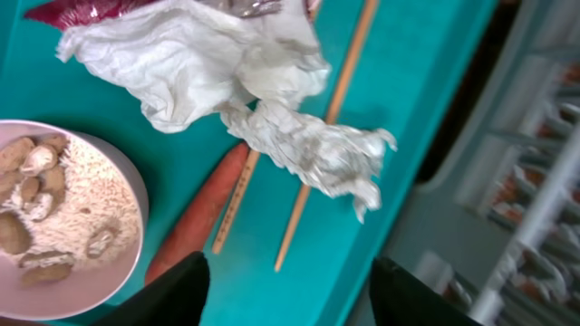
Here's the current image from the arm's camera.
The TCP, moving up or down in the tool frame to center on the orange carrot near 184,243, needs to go 65 mm down.
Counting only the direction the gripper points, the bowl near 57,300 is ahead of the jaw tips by 56 mm.
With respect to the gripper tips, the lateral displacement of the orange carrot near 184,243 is 72 mm to the left.
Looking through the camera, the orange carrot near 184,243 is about 201 mm away.
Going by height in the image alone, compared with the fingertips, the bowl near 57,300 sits lower.
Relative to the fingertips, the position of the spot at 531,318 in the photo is lower.
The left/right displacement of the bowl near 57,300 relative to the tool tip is 146 mm to the left.
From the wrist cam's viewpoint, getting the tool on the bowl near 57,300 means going down.
